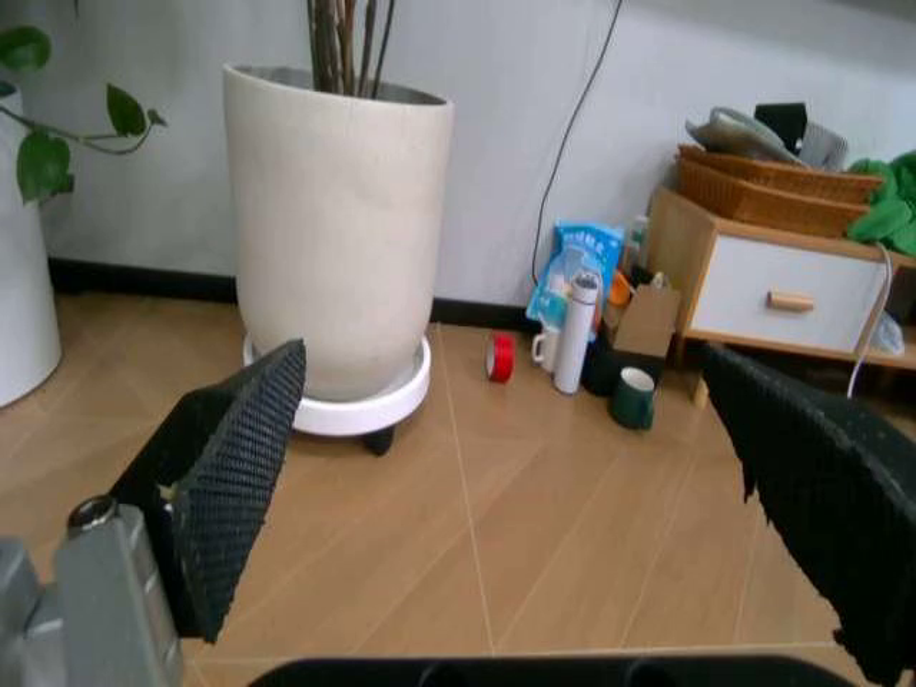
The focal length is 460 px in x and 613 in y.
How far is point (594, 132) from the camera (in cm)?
127.3
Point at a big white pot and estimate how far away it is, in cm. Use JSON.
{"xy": [338, 178], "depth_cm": 69.7}
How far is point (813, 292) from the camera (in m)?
1.140
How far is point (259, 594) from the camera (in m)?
0.679
